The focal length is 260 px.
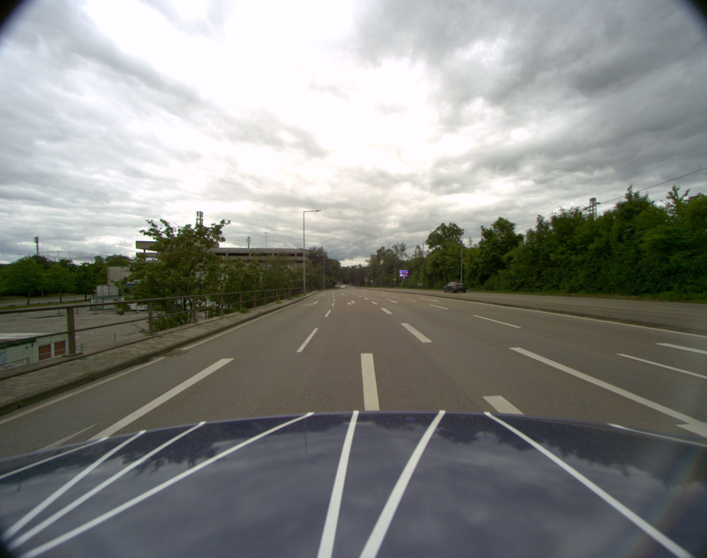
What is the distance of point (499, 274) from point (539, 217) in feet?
31.9

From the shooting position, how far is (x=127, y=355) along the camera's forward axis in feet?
19.6

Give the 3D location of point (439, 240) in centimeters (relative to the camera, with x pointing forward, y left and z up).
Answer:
(5087, -1703, 770)

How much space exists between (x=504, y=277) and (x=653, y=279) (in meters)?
14.1

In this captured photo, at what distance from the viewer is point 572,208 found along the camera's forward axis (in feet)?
72.5

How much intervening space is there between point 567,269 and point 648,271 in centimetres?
583

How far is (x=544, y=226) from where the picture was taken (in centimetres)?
2562

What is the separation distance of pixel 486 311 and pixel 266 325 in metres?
10.6

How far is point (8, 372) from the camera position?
51.6 ft

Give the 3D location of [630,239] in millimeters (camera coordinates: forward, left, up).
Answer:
(18945, -20716, 2916)

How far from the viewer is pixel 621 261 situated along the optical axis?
17377 millimetres

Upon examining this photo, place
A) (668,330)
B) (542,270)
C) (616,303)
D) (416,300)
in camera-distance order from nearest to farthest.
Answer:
1. (668,330)
2. (616,303)
3. (416,300)
4. (542,270)

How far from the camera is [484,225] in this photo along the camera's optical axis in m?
34.4

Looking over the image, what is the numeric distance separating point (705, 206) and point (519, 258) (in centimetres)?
1347

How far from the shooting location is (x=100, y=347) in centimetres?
2531

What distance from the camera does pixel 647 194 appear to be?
1894 centimetres

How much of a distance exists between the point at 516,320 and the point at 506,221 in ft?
92.2

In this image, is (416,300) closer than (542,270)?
Yes

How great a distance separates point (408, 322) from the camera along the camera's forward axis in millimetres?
10236

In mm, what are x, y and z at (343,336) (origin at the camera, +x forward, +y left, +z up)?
(8023, 315, -1812)

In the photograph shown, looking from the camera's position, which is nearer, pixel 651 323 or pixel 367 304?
pixel 651 323

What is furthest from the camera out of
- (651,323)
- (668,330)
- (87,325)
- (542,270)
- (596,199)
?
(87,325)

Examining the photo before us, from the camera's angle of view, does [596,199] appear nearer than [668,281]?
No
